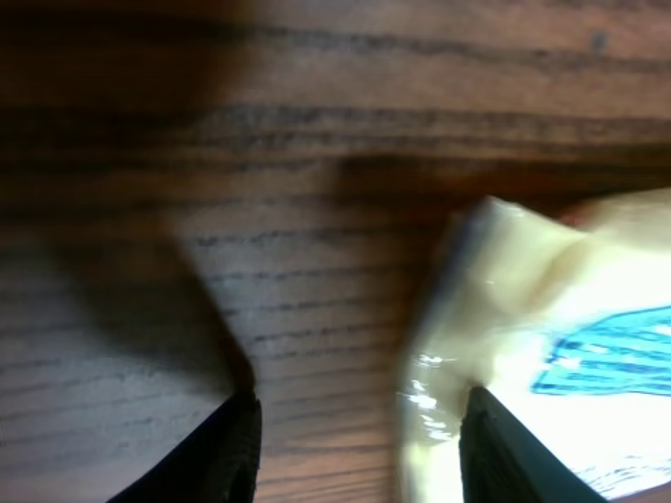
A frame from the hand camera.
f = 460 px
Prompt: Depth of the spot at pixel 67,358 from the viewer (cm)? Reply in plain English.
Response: In camera coordinates, the spot at pixel 67,358 has a depth of 8.0 cm.

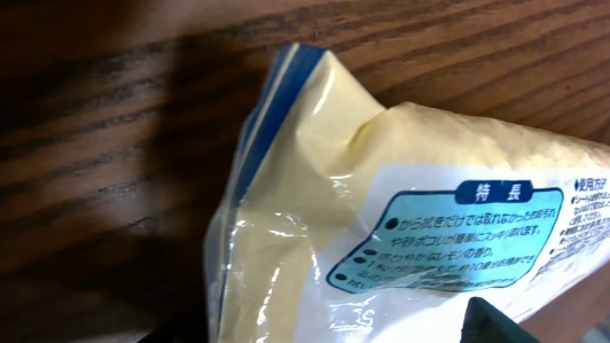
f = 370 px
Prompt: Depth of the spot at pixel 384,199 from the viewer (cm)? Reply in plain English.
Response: In camera coordinates, the spot at pixel 384,199 has a depth of 7.0 cm.

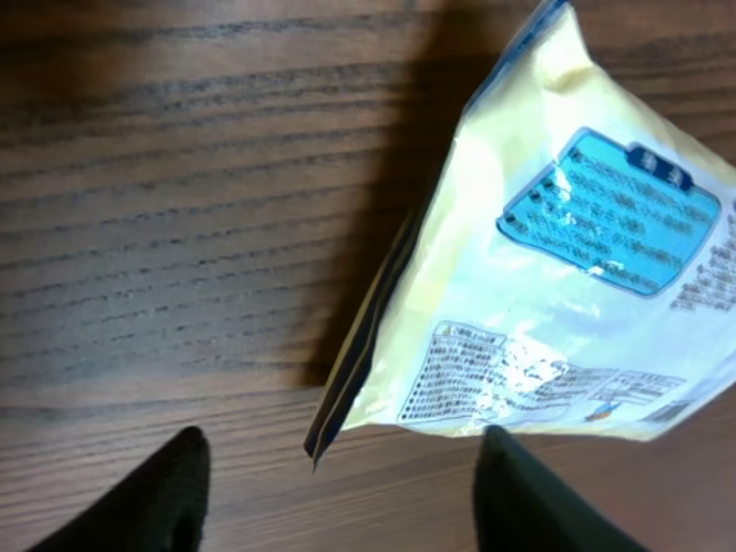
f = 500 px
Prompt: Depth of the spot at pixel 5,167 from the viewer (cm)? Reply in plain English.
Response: In camera coordinates, the spot at pixel 5,167 has a depth of 9.9 cm.

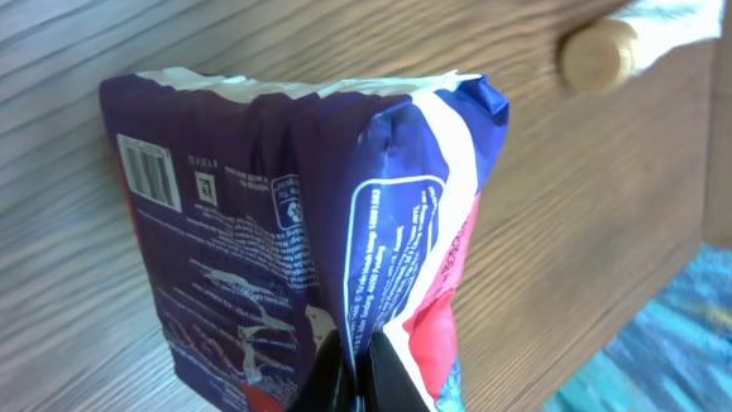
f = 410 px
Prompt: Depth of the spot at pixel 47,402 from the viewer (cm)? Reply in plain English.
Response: In camera coordinates, the spot at pixel 47,402 has a depth of 20.7 cm.

